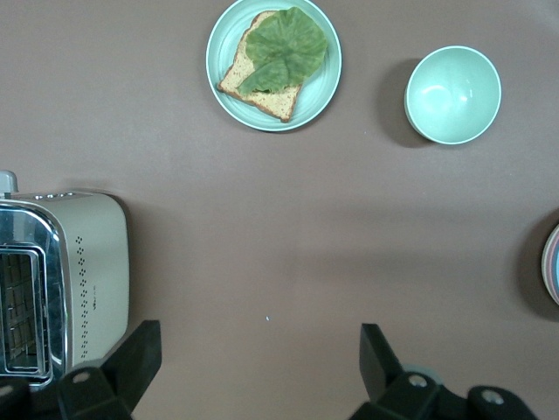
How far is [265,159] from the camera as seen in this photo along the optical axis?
530 millimetres

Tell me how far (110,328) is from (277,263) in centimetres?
26.0

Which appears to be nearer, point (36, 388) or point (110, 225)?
point (36, 388)

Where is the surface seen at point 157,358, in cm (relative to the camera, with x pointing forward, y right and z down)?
(15.0, -5.6, 6.4)

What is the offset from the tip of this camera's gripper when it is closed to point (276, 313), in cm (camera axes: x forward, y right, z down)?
(39.6, 0.1, 10.3)

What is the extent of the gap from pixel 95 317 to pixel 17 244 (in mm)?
131

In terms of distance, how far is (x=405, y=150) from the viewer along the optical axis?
1.743 ft

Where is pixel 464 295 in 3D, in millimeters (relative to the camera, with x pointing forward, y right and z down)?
(561, 303, 136)

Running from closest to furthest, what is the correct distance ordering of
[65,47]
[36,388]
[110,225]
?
[36,388]
[110,225]
[65,47]

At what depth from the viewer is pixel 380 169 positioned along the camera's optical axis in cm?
53.4

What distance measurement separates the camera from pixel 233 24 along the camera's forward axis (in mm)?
496

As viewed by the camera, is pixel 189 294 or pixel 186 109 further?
pixel 189 294

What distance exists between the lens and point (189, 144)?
526 mm

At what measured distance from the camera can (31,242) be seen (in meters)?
0.366

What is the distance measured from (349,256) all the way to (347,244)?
21 millimetres

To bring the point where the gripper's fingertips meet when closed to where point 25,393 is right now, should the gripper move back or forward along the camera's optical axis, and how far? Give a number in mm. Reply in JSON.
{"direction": "back", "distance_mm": 62}

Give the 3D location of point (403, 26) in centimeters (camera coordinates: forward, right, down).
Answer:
(50.9, 18.5, -28.3)

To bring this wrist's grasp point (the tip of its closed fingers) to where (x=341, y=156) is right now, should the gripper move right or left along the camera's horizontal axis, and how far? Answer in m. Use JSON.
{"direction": "right", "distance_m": 0.104}

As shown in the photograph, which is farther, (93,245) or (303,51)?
(303,51)

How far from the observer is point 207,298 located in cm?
55.6

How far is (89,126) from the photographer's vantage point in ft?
1.710

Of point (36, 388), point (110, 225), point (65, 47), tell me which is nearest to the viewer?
point (36, 388)

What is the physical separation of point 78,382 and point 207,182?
17.55 inches

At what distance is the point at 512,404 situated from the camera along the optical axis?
0.307ft

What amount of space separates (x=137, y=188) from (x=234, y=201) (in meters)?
0.155

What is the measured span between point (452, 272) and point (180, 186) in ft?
1.519

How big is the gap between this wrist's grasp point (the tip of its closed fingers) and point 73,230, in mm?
332
